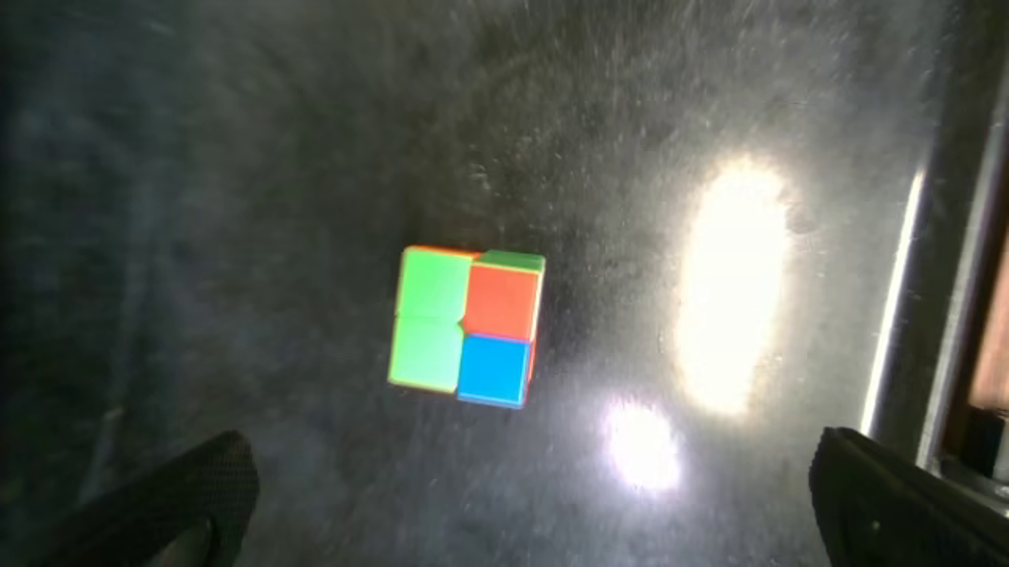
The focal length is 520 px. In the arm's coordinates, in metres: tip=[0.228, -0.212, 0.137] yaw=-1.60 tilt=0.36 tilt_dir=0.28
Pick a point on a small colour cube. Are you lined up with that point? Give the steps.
Small colour cube: at (470, 328)
Going straight down, the gripper lands at: (533, 336)
Error right in the image ≈ -0.023 m
Error up in the image ≈ 0.002 m
Image right, in the arm's axes = (cos(yaw), sin(yaw)) = (cos(-1.60), sin(-1.60)) = (-0.029, -1.000)
Image up, in the arm's axes = (-sin(yaw), cos(yaw)) = (1.000, -0.029)
Move = error right * image right + error up * image up = -0.023 * (-0.029, -1.000) + 0.002 * (1.000, -0.029) = (0.003, 0.023) m
Goal = tip + move = (0.228, -0.212) + (0.003, 0.023) = (0.231, -0.189) m
Distance to move = sqrt(0.003^2 + 0.023^2) = 0.023 m
Lined up (within 0.02 m)? 0.023 >= 0.02, so no
